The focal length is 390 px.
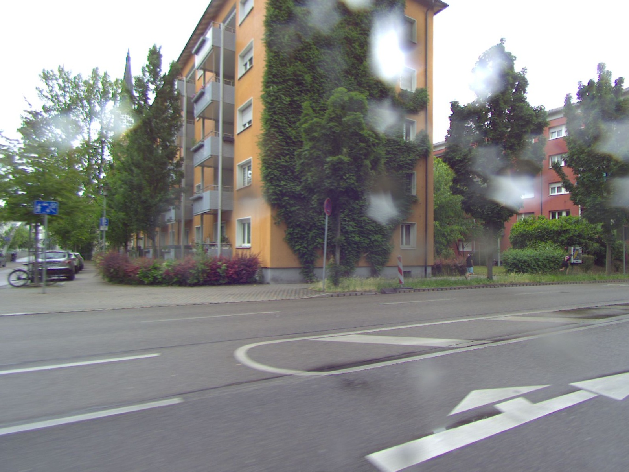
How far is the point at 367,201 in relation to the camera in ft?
63.1

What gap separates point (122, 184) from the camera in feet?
68.9

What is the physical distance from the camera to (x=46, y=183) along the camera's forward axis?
15.2m

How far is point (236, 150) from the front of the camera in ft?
66.1

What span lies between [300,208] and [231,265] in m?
3.89

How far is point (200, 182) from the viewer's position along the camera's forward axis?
901 inches

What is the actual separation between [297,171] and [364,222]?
5.35 metres

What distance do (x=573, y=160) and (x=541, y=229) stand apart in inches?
244

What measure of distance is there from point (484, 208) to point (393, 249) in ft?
16.4

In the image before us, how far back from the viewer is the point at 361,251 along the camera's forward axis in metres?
19.3

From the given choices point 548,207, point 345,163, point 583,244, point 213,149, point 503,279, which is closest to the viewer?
point 345,163

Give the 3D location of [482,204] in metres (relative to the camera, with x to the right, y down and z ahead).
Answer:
(8.00, -1.43, 18.27)

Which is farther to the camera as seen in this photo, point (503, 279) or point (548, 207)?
point (548, 207)

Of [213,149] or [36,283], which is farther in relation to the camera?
[213,149]

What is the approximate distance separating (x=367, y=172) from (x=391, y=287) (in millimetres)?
4413

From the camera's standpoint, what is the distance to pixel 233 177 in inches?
803

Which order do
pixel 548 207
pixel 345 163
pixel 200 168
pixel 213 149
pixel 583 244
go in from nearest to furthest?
pixel 345 163 < pixel 213 149 < pixel 200 168 < pixel 583 244 < pixel 548 207

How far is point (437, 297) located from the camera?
11964 mm

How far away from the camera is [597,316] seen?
8.53 metres

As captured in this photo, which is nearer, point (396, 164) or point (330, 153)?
point (330, 153)

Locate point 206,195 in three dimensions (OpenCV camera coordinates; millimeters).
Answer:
(-5565, -2005, 20165)

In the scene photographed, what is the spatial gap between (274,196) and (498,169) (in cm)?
1021

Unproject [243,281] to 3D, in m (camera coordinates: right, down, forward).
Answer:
(-3.00, 1.84, 16.52)
